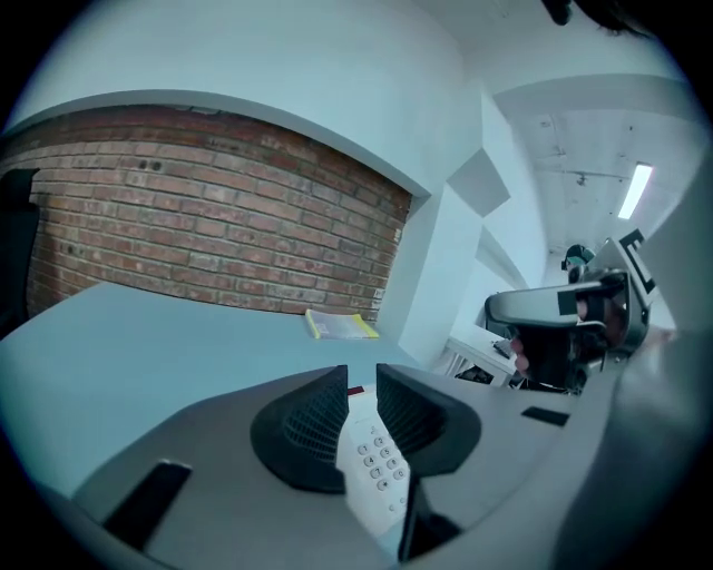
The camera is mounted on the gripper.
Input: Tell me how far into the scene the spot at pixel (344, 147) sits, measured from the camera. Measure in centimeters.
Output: Approx. 50.3 centimeters
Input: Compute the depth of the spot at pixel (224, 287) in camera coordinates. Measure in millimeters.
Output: Approx. 511 millimeters
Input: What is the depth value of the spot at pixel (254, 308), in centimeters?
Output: Approx. 57.9 centimeters
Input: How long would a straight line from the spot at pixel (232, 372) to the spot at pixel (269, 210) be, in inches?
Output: Approx. 19.9 inches
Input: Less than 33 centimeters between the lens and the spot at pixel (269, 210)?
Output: No
